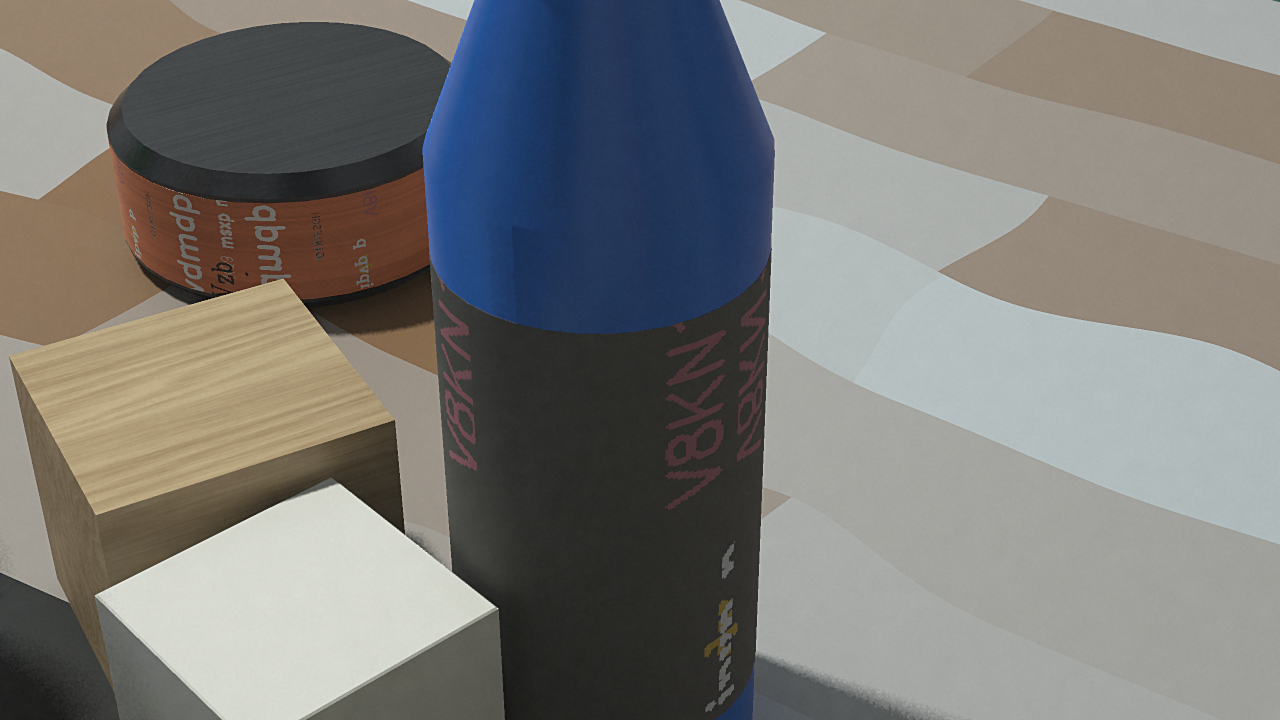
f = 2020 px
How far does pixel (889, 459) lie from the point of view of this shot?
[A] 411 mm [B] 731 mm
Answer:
A
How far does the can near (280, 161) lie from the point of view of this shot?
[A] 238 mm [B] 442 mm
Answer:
B
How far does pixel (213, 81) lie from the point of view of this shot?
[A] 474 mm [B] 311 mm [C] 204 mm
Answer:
A
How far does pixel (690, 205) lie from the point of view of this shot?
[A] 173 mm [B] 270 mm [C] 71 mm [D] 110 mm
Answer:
B
